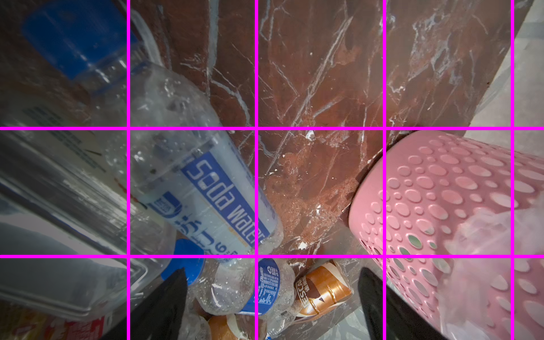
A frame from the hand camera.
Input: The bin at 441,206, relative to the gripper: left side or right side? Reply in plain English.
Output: To bring the tool in line with the bin at 441,206, nudge it right.
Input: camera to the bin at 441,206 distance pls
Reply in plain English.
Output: The z-distance from the camera to the bin at 441,206 is 7.6 in.
